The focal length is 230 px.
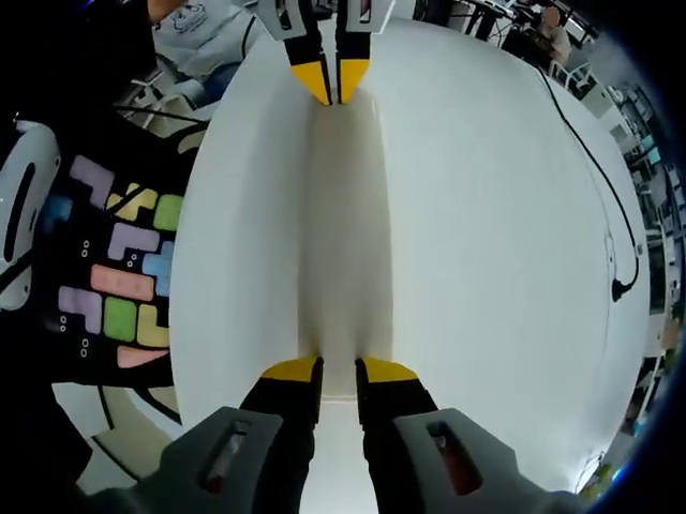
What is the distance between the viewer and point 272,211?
16.6 cm

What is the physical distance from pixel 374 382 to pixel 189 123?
18.24 inches

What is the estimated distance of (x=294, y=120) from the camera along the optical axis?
18.2 cm

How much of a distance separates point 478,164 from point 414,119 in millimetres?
76

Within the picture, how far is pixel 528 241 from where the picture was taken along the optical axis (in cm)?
15.9

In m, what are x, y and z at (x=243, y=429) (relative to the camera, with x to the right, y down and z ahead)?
(-0.029, 0.052, 0.048)

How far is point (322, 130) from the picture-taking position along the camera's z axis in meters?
0.151

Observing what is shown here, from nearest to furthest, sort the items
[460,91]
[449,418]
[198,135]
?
[449,418]
[460,91]
[198,135]

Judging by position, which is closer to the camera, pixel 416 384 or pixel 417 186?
pixel 416 384

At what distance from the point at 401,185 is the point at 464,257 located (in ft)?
0.248

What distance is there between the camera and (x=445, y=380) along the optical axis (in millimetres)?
142

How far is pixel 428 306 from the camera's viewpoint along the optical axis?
152mm

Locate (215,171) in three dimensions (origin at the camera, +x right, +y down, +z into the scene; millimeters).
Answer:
(-114, -78, 174)

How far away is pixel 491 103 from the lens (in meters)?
0.191

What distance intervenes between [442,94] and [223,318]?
1.027 ft

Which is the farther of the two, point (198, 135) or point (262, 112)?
point (198, 135)

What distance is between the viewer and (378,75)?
194 millimetres
